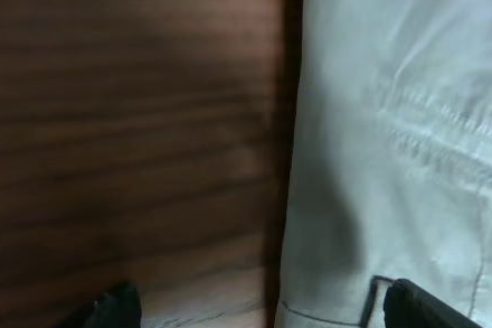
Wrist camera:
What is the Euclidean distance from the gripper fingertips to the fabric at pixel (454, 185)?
About 3.9 in from the fabric at pixel (454, 185).
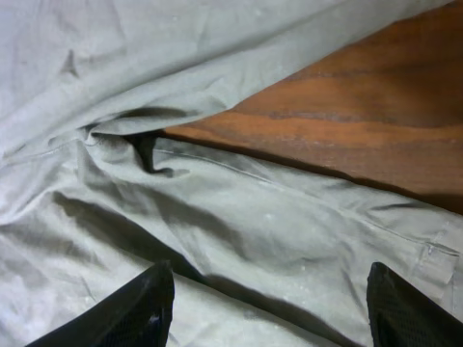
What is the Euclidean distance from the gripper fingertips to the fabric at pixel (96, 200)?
About 9.4 in from the fabric at pixel (96, 200).
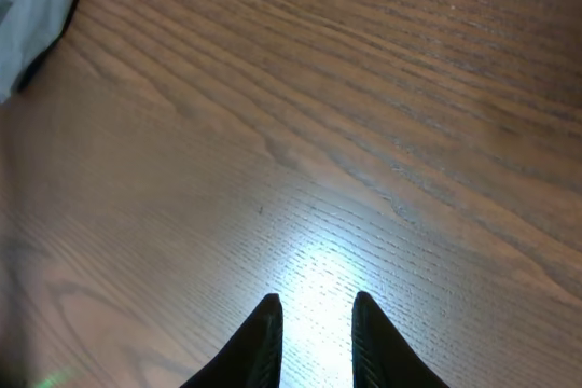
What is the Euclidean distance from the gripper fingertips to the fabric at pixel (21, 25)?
About 13.4 in from the fabric at pixel (21, 25).
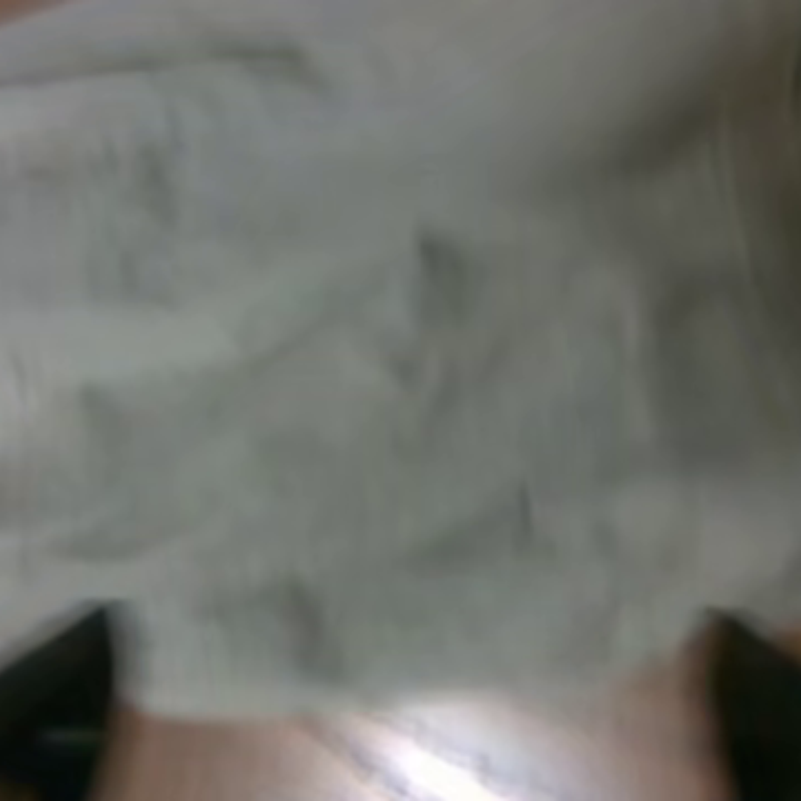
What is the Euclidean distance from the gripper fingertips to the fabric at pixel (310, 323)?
About 6.5 in from the fabric at pixel (310, 323).
